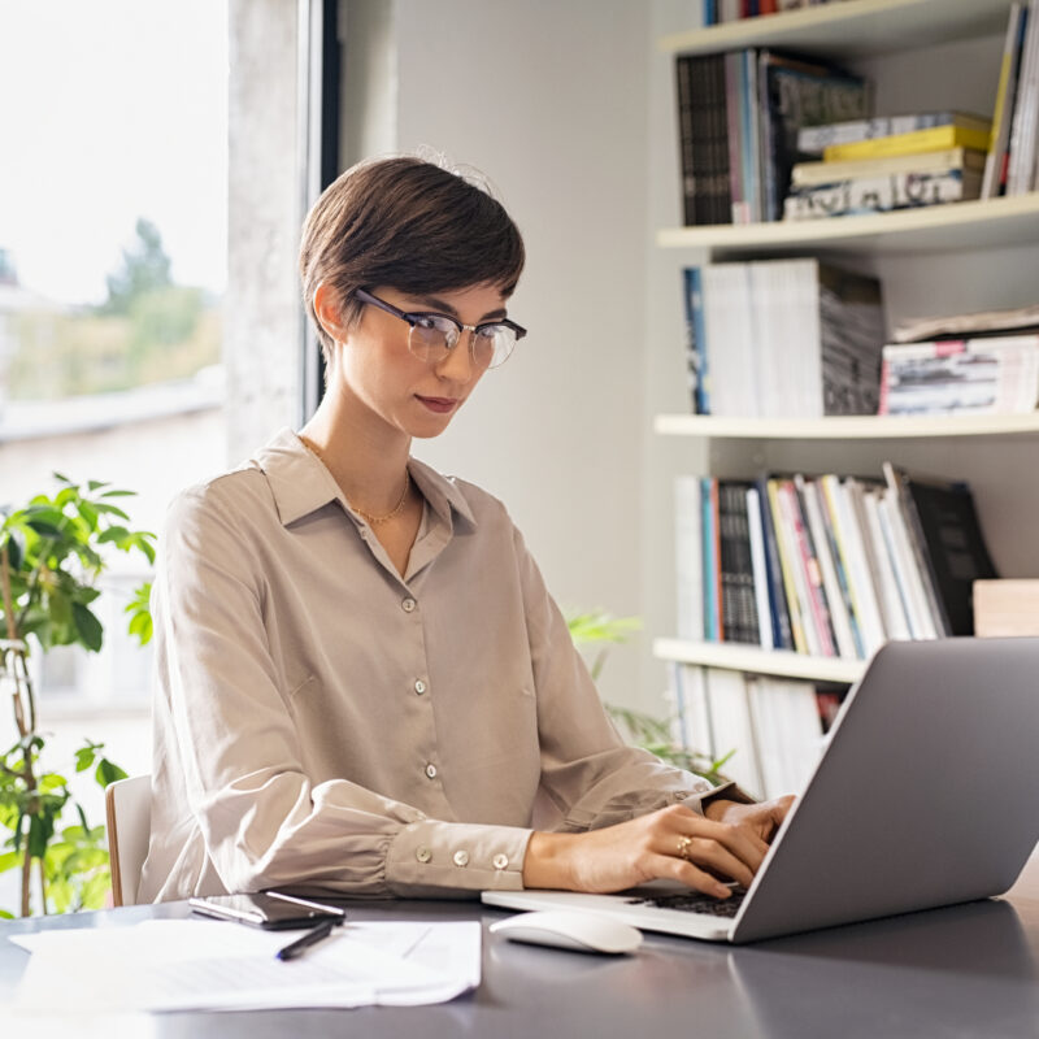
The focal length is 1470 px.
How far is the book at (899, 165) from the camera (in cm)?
250.6
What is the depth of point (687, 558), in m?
2.773
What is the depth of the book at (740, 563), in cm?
271.3
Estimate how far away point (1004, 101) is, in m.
2.393
